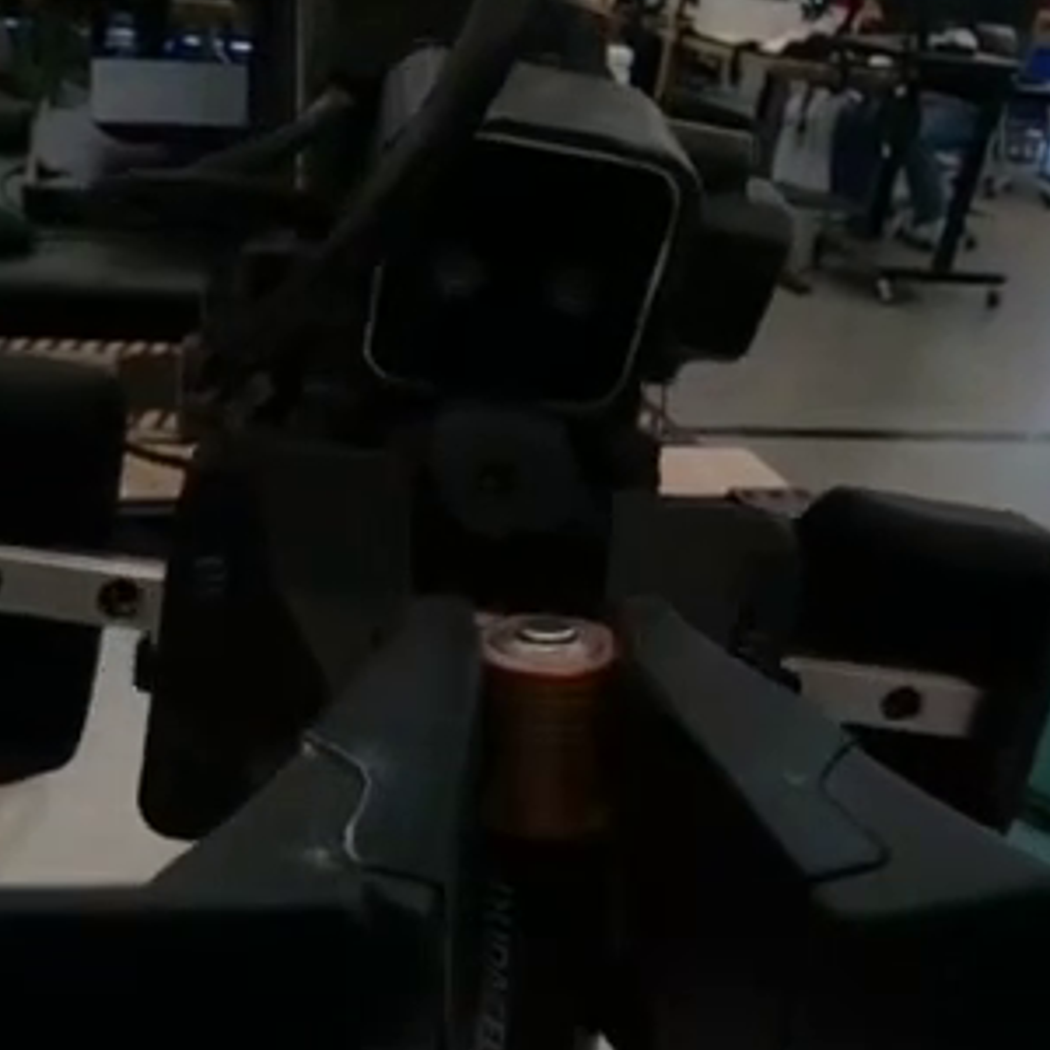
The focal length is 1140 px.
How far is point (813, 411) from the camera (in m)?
3.338
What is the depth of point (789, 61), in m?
4.389
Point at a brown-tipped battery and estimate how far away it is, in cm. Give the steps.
Pixel: (551, 656)
Opposite edges: (549, 617), (549, 841)
Size in the image = 841 - 617 = 224 px
True size ≈ 1.9 cm
Depth = focal length × true size / size in the image = 1140 × 1.9 / 224 = 9.7 cm
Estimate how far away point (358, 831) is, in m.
0.064
